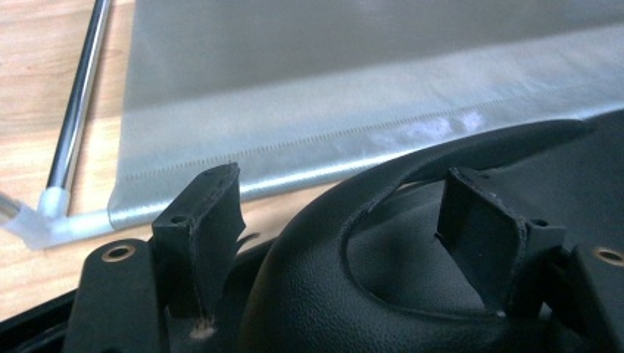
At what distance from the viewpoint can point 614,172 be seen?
0.528ft

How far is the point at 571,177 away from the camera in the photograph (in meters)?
0.161

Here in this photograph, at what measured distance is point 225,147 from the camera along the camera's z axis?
0.565ft

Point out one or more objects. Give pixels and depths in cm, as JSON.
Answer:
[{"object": "white corner joint", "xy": [44, 214], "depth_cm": 14.3}]

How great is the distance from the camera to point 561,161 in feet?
0.545

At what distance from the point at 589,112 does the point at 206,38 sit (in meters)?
0.246

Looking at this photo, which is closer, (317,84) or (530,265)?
(530,265)

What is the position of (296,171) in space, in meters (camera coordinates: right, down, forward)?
(-0.008, -0.003, 0.160)

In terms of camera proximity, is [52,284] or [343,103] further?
[343,103]

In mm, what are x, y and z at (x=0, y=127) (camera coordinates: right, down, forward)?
(-186, -30, 189)

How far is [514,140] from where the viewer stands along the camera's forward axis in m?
0.164

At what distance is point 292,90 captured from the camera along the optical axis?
19.6cm

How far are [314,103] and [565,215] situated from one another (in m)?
0.138

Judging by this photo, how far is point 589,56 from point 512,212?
217 mm

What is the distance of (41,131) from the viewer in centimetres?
18.7

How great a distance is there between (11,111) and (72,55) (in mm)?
57

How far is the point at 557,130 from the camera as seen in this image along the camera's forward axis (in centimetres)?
17.0

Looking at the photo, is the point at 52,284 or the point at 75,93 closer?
the point at 52,284
